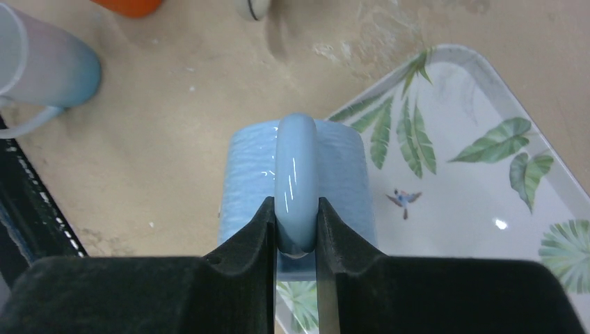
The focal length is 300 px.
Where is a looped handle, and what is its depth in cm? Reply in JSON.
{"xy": [296, 168], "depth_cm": 12.0}
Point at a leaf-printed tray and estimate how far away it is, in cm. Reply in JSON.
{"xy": [480, 196], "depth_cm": 28.7}
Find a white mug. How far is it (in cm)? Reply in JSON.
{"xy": [50, 65], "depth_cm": 29.1}
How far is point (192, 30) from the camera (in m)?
0.33
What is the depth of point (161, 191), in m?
0.35
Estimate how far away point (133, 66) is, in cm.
34.8
